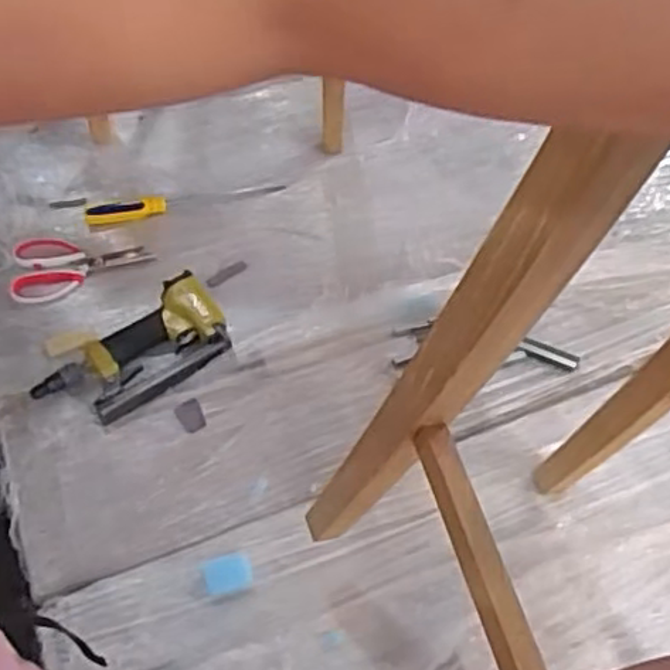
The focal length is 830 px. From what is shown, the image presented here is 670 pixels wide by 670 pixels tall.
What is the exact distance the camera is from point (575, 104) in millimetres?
224

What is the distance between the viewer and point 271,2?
0.742 ft

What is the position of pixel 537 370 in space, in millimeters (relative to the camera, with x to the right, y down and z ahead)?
(255, 45, 1037)

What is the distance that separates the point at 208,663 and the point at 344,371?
1.238 feet

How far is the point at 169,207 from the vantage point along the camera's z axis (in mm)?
1211

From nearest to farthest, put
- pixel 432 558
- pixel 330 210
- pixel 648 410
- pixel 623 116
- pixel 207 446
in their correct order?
pixel 623 116 < pixel 648 410 < pixel 432 558 < pixel 207 446 < pixel 330 210

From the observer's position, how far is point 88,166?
1251 mm

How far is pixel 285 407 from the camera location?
3.280ft

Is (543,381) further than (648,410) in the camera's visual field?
Yes

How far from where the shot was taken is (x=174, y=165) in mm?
1252

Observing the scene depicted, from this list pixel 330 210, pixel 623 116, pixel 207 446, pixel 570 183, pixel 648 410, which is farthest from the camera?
pixel 330 210

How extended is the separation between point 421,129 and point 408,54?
114.0cm

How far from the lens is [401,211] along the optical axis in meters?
1.212

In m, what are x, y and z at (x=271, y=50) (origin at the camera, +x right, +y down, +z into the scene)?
(-0.018, -0.082, 0.238)

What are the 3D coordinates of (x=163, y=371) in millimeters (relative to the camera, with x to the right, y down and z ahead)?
(-208, 45, 1015)

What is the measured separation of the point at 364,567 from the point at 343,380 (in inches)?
9.55

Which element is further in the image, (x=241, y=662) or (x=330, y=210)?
(x=330, y=210)

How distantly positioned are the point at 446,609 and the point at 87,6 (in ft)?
2.431

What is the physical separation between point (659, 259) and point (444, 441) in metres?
0.658

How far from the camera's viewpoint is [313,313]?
1071 millimetres

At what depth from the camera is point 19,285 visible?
1.111 meters

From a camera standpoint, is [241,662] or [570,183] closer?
[570,183]

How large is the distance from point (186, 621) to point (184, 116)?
0.835 m
